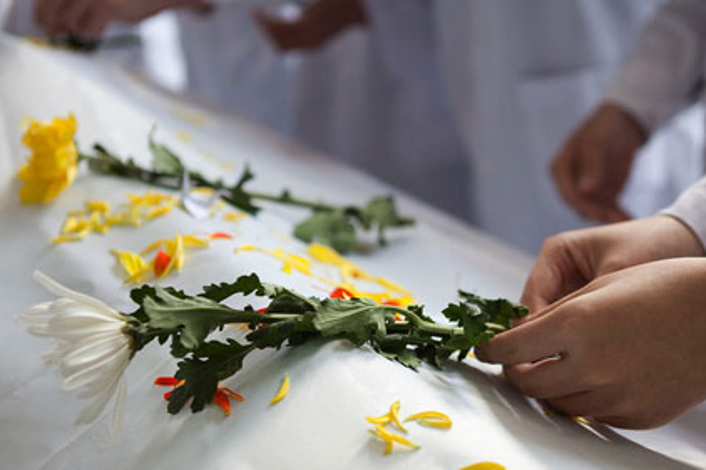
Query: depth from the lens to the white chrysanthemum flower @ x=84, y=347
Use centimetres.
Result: Roughly 55.4 centimetres
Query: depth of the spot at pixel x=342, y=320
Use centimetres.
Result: Roughly 61.4 centimetres
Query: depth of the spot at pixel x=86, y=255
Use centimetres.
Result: Roughly 79.8 centimetres
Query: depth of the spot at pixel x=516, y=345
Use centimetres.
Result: Roughly 63.1 centimetres
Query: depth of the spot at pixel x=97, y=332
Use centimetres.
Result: Roughly 55.7 centimetres
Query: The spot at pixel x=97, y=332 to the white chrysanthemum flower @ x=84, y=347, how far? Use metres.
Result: Roughly 0.010 metres
